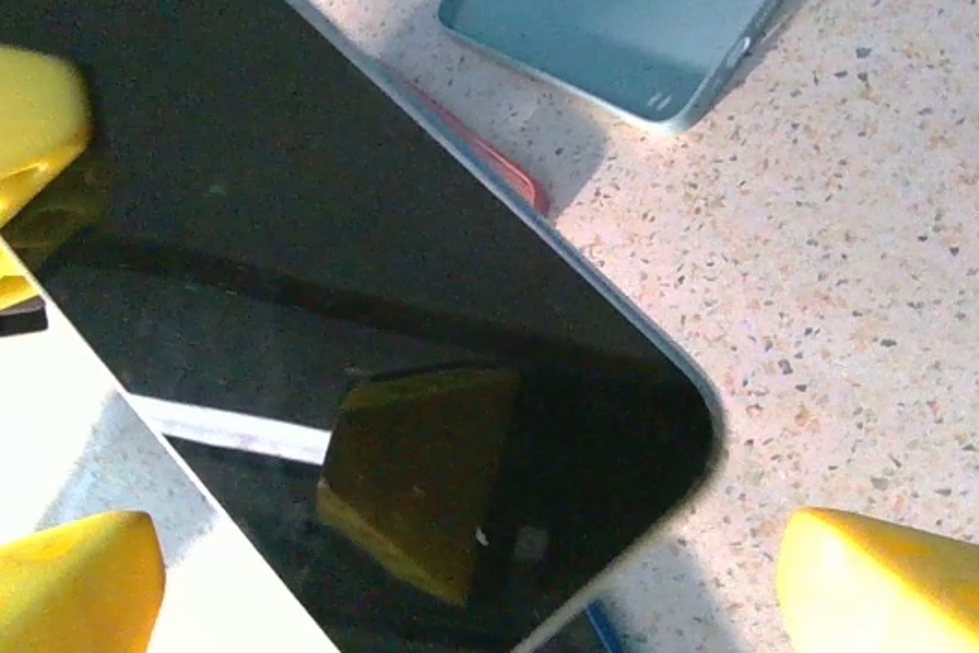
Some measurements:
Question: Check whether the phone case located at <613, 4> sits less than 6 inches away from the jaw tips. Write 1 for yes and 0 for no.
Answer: 0

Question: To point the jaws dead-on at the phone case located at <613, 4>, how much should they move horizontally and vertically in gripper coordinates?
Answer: right 2.4 inches and up 1.7 inches

